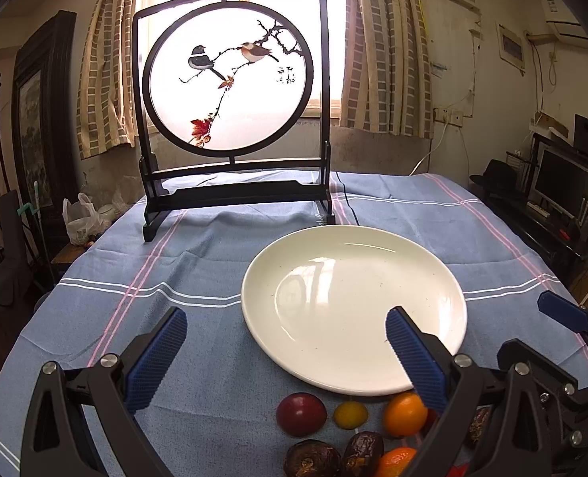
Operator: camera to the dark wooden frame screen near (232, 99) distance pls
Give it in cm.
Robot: 36.3 centimetres
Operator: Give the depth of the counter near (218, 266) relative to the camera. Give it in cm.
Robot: 33.7 centimetres
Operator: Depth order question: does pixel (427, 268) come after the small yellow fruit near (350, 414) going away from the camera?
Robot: yes
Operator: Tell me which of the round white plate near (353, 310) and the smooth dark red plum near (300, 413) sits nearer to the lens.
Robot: the smooth dark red plum
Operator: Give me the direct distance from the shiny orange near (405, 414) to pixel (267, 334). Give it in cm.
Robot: 14.1 centimetres
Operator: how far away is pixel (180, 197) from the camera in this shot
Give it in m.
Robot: 0.445 metres
